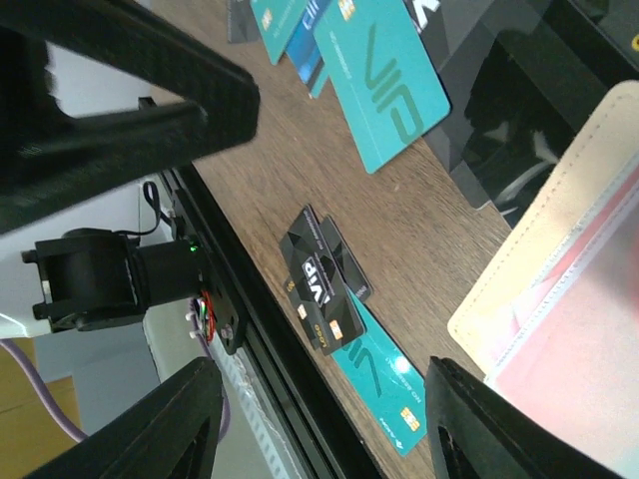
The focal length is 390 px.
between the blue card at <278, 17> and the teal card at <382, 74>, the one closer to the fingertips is the teal card.
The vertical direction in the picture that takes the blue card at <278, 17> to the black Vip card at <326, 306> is down.
